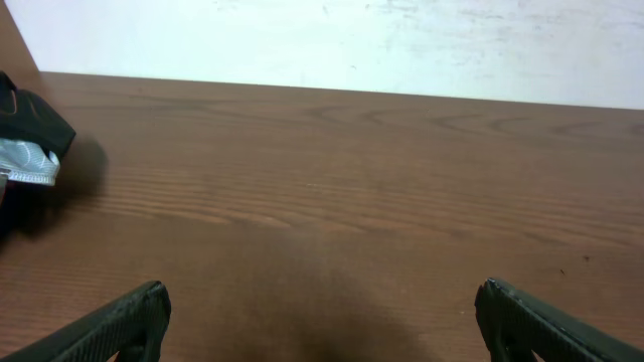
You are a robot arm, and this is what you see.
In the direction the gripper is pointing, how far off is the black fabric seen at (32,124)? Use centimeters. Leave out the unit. 20.5
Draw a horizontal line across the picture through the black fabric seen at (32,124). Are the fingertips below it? yes
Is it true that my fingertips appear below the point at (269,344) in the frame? no
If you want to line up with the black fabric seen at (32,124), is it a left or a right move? left
